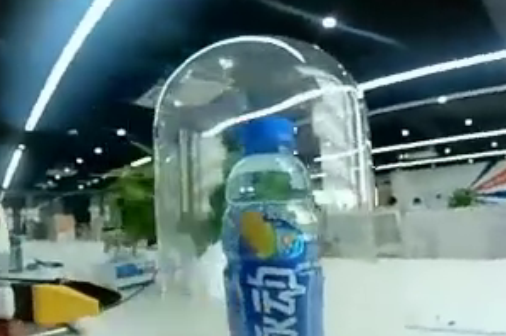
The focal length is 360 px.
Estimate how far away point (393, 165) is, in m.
5.152
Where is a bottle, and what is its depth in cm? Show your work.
Position in the image: (272, 221)
Endpoints: (226, 267), (319, 262)
Span in pixels = √((319 − 226)² + (267 − 262)²) = 93 px
Physical span ≈ 6.2 cm
Depth = focal length × physical span ÷ span in pixels = 360 × 6.2 ÷ 93 = 24.0 cm
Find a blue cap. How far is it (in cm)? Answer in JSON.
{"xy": [269, 134], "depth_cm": 23.9}
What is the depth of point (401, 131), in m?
5.001
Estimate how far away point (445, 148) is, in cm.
483.8
